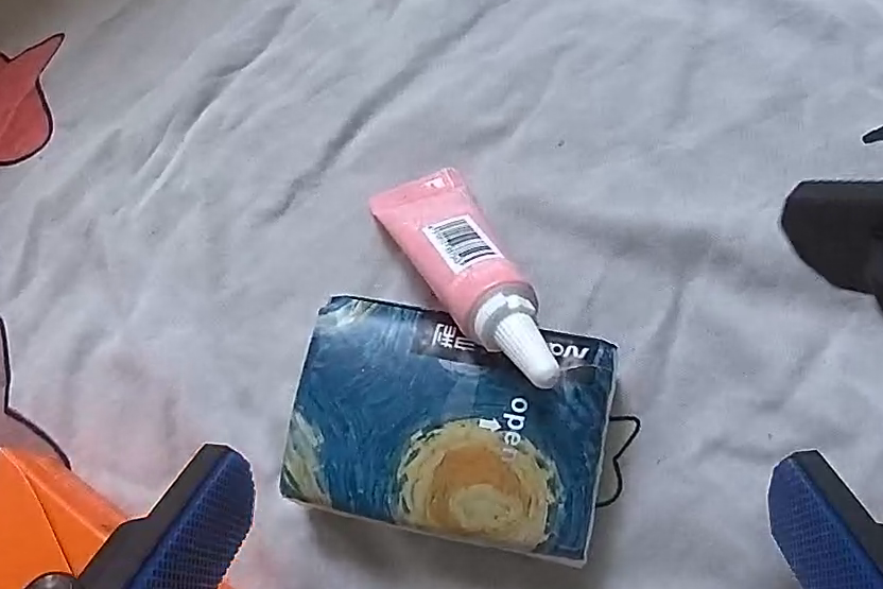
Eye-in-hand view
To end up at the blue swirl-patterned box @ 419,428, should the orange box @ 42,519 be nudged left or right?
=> Right.
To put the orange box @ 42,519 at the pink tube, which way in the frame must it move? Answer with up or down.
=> Up.
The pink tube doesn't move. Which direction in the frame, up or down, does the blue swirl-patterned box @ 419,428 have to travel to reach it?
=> Up.
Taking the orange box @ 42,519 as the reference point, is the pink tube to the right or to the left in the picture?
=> Right.
